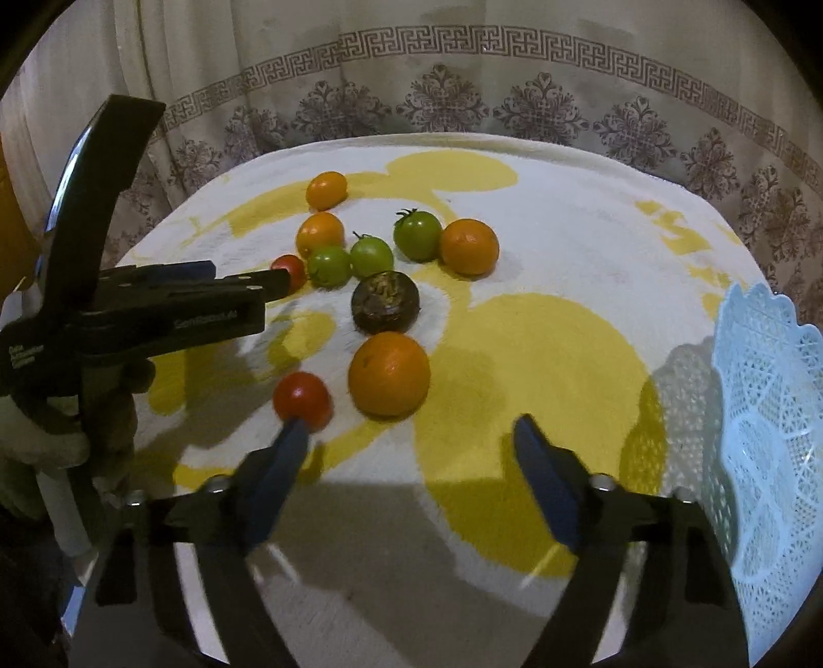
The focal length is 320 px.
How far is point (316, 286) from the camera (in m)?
0.216
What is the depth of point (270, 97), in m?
0.402
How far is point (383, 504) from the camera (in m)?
0.124
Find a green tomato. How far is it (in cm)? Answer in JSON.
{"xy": [329, 265], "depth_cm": 20.1}
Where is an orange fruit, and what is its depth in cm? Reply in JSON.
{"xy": [325, 190], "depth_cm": 26.7}
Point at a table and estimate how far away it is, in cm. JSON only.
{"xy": [566, 206], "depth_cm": 24.8}
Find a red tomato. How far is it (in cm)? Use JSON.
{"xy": [302, 401], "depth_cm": 13.8}
